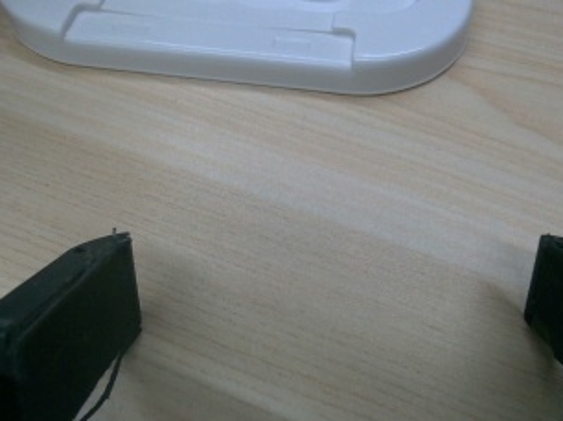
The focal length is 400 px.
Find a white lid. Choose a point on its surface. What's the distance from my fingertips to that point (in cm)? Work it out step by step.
Where the fingertips would meet: at (327, 243), depth ≈ 11.2 cm
White lid: at (343, 46), depth ≈ 12.5 cm
Forward = object depth - fingertip depth = 12.5 - 11.2 = 1.3 cm
Right of the fingertips ≈ 0.6 cm
Down from the fingertips ≈ -6.1 cm
Distance = √(forward² + right² + down²) = √(1.3² + 0.6² + (-6.1)²) = 6.3 cm
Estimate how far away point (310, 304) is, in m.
0.10
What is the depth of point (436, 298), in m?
0.10
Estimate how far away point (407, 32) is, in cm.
12.6
